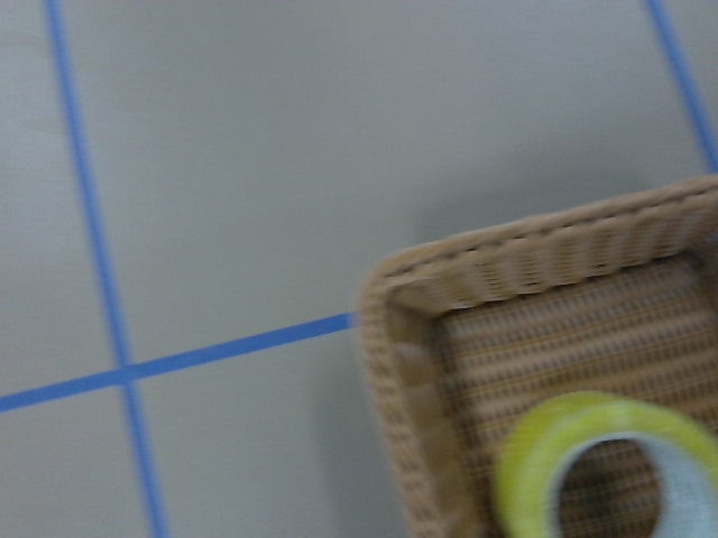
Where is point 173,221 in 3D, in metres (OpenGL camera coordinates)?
(-0.131, 0.035, -0.368)

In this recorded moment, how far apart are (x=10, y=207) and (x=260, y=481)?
0.267 metres

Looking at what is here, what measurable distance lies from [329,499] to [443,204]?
210mm

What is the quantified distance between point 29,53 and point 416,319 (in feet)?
1.148

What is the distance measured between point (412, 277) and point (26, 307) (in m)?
0.282

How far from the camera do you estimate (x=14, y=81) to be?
0.388 m

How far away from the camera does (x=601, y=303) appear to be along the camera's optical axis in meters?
0.330

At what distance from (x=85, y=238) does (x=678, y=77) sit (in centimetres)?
42.5

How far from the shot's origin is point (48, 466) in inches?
14.10

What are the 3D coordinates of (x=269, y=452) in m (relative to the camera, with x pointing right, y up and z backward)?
(-0.059, -0.121, -0.347)

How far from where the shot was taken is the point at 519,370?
33.1cm

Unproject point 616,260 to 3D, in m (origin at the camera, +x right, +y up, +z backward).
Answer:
(0.155, 0.006, -0.314)

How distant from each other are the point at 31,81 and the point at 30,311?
0.563 ft

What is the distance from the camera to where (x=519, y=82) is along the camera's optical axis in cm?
35.8

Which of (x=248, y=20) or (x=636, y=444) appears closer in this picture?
(x=636, y=444)

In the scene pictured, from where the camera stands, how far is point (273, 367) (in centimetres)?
35.2

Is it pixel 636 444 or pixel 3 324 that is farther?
pixel 3 324

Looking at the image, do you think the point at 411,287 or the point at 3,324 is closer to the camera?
the point at 411,287

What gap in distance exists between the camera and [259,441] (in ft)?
1.143

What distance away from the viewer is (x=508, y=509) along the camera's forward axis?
10.88 inches

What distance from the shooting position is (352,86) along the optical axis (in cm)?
36.7

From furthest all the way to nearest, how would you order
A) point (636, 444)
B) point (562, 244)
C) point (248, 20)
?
point (248, 20), point (636, 444), point (562, 244)

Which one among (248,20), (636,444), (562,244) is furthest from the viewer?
(248,20)
